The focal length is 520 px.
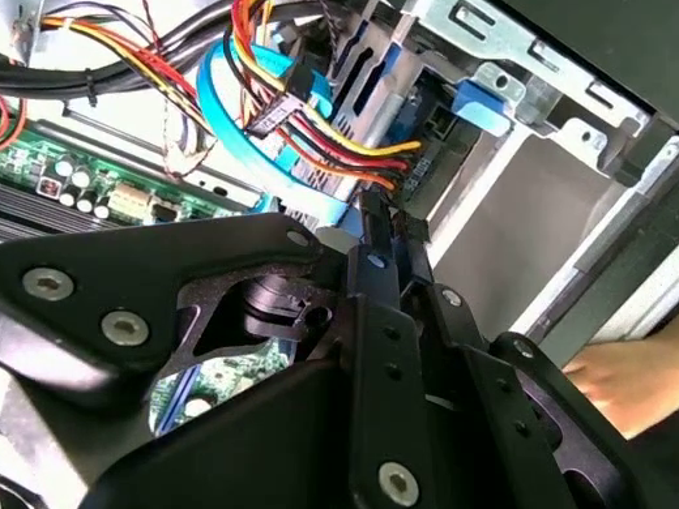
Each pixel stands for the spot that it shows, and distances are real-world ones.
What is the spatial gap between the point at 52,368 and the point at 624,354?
48.4cm

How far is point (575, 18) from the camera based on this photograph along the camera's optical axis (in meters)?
0.13

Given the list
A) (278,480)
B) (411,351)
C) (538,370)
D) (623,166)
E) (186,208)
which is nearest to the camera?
(278,480)

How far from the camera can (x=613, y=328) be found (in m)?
0.45

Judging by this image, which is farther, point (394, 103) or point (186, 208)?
point (186, 208)

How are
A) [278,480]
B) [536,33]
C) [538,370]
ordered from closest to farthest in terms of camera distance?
[278,480] → [538,370] → [536,33]

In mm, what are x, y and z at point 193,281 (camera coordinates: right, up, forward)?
(-24, -4, 86)

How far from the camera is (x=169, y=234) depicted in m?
0.09

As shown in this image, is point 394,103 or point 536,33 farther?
point 394,103

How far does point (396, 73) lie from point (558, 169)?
3.67 inches

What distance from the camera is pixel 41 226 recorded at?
11.65 inches

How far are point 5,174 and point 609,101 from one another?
29.2 centimetres

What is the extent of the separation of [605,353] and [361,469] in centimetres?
45.5

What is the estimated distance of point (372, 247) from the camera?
0.420ft

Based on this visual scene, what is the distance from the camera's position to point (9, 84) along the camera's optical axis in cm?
20.0

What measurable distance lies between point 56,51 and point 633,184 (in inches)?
10.64

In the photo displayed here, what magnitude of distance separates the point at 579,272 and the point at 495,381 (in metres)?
0.10

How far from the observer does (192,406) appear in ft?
1.27

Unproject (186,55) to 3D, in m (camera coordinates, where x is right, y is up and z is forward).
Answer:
(-0.066, 0.085, 0.222)

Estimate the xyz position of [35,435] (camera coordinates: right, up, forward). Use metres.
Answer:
(-0.039, -0.023, 0.066)

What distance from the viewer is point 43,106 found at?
27.1 centimetres

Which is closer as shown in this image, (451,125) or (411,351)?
(411,351)

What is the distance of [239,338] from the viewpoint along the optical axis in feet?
0.35
